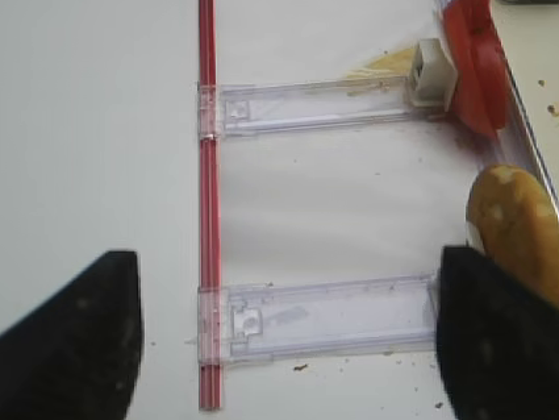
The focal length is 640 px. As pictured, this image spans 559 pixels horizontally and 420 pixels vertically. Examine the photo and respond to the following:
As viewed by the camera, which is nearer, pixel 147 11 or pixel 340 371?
pixel 340 371

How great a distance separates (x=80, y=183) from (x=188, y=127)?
2.57 inches

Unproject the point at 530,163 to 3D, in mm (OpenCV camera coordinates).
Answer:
(129, -24, 331)

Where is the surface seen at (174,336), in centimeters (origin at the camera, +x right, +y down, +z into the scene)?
(-4.9, 5.8, 31.0)

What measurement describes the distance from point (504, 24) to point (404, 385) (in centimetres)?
23.0

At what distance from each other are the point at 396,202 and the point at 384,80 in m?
0.079

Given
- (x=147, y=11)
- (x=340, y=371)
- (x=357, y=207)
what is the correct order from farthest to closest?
(x=147, y=11) > (x=357, y=207) > (x=340, y=371)

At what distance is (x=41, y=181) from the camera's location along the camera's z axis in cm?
34.7

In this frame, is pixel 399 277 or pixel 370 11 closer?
pixel 399 277

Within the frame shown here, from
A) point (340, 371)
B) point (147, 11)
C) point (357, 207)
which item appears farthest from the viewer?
point (147, 11)

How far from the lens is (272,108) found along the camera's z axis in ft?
1.201

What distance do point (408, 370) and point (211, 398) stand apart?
9.0cm

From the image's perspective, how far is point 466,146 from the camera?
13.92 inches

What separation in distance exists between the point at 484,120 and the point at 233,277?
149 millimetres

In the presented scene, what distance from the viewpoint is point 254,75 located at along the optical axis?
377 millimetres

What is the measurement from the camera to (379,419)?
29.3 cm

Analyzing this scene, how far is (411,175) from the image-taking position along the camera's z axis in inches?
13.66

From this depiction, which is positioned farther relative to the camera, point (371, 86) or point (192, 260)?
point (371, 86)

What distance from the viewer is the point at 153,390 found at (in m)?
0.299

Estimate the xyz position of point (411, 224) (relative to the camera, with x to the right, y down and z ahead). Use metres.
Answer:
(0.068, 0.007, 0.335)

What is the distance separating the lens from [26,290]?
32.1cm

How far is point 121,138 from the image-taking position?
35.8 cm

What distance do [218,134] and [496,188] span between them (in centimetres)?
15.4
